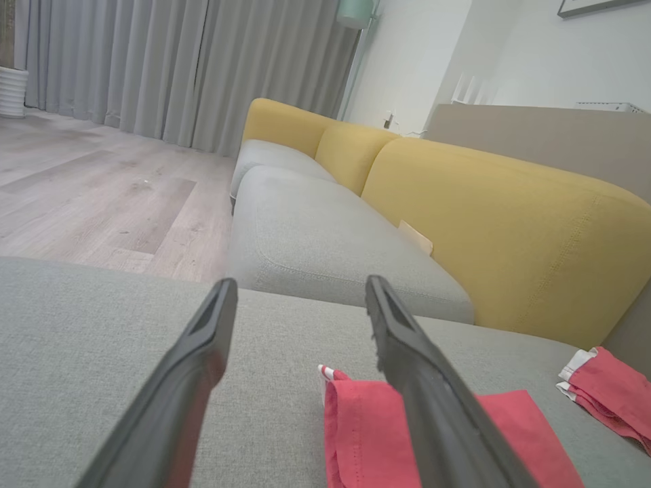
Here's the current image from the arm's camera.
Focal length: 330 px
| sensor-to-pixel (86,53) distance | 296 centimeters |
| pixel (401,156) range from camera | 147 centimeters |
| pixel of the garment | (370,434) |
